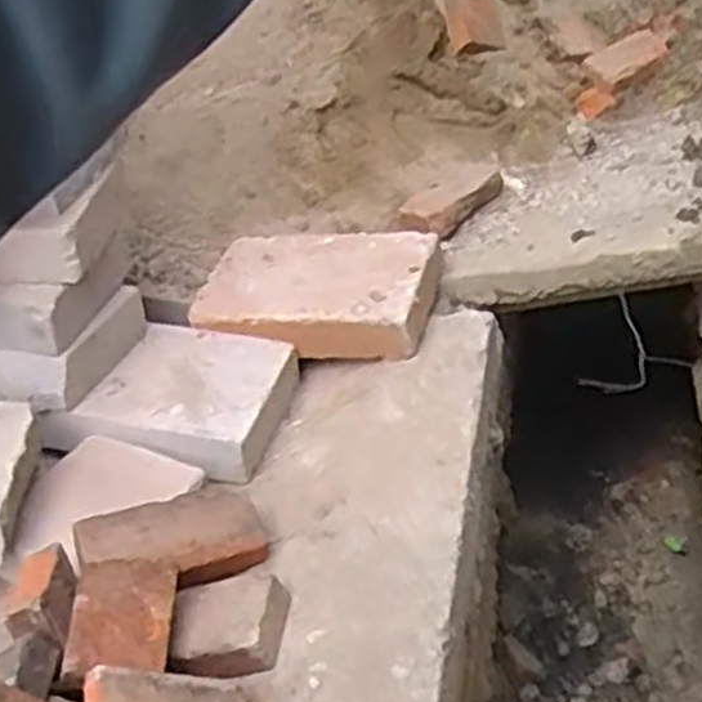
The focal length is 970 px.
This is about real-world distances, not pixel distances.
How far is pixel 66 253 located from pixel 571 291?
27.54 inches

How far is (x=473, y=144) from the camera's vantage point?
172.6 centimetres

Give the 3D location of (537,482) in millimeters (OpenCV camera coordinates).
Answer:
(355, 252, 1849)

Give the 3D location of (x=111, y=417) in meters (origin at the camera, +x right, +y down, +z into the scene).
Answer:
(-0.315, 0.089, 1.274)

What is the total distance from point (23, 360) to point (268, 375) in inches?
12.65

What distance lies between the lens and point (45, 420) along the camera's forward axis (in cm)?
127.8

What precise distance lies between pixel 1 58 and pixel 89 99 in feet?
0.08

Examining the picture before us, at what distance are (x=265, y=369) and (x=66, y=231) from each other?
1.034 feet

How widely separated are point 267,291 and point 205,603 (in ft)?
1.73

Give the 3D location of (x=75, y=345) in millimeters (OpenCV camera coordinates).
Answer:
(-360, -6, 1267)

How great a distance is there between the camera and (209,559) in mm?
1069

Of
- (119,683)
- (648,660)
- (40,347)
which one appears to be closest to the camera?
(119,683)

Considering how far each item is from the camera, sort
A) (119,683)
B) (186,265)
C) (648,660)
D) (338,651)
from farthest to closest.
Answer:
(186,265) → (648,660) → (338,651) → (119,683)

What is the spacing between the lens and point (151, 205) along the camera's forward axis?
5.292 ft

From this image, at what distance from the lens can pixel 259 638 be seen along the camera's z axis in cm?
93.3

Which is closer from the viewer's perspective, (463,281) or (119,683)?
(119,683)

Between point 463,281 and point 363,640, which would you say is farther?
point 463,281

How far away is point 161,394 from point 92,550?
292 millimetres

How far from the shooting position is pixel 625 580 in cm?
150.9

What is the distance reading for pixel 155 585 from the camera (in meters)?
0.96

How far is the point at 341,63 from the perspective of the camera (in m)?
1.73

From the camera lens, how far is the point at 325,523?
1.12 meters
